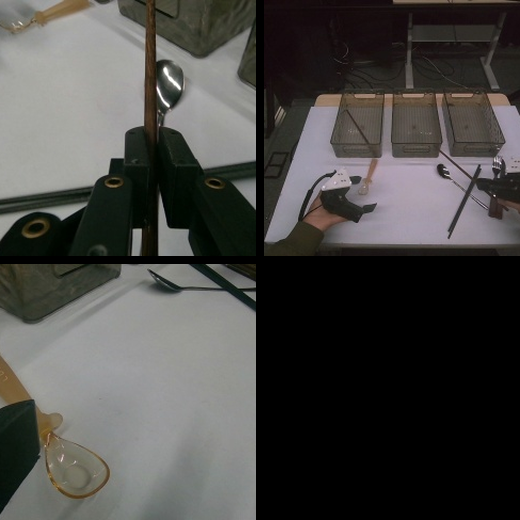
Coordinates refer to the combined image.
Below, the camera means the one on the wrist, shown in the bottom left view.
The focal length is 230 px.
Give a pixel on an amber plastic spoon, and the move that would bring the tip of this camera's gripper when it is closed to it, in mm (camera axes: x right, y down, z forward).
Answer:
(62, 464), offset (-47, 34, 18)

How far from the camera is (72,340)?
0.204m

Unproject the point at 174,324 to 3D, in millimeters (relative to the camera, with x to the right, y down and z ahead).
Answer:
(48, -70, 238)

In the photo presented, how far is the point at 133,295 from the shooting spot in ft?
0.874

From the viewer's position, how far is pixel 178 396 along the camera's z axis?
0.176 metres

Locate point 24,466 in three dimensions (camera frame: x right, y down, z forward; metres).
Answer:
(-0.034, 0.025, 0.076)

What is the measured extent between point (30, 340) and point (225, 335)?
0.617 ft

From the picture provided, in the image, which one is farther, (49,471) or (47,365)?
(47,365)

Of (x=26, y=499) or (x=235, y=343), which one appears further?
(x=235, y=343)

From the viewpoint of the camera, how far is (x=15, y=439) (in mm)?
72

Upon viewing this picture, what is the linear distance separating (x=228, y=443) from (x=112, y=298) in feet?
0.628

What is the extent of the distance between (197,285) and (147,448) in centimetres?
24.8

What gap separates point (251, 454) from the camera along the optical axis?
5.95 inches

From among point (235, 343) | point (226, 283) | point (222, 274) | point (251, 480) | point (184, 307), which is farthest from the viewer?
point (222, 274)

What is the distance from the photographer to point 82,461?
136mm

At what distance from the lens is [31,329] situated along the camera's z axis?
207 mm

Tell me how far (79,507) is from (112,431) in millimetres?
49

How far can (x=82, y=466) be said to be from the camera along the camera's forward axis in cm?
13.4
